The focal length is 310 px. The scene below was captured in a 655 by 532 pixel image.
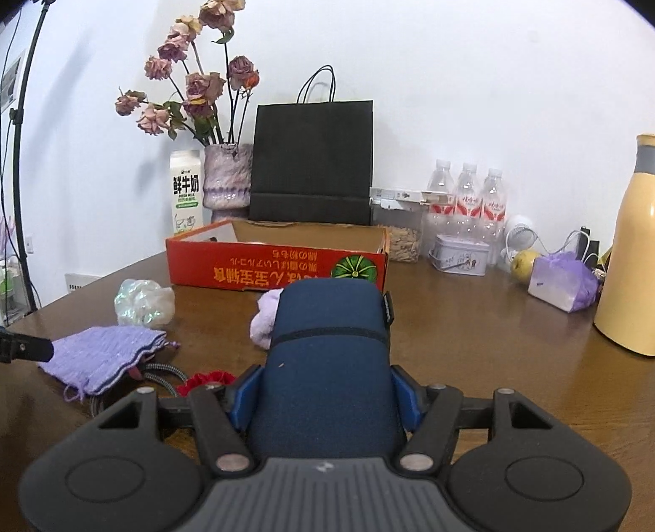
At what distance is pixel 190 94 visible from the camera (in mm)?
510

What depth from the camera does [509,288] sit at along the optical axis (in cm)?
50.2

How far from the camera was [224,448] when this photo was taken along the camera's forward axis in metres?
0.06

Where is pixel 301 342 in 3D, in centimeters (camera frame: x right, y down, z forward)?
(-1.2, 3.3, 13.3)

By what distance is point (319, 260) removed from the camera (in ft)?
1.29

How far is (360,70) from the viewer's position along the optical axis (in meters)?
0.63

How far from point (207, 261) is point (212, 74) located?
395 millimetres

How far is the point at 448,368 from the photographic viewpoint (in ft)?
0.86

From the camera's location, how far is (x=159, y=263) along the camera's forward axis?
569mm

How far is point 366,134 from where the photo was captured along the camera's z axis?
559mm

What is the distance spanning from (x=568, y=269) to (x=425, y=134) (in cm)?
42.3

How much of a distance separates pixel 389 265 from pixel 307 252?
0.25m

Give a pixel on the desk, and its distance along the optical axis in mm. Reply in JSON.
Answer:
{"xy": [472, 330], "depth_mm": 342}

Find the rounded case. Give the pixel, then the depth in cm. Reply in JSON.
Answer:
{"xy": [325, 364], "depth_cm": 12.1}

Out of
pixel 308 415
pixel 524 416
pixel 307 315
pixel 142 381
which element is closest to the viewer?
pixel 524 416

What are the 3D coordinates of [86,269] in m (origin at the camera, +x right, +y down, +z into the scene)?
(-0.935, -0.012, 0.948)

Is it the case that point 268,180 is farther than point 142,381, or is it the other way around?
point 268,180

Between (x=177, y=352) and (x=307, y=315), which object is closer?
(x=307, y=315)

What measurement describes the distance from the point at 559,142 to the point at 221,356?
832 millimetres
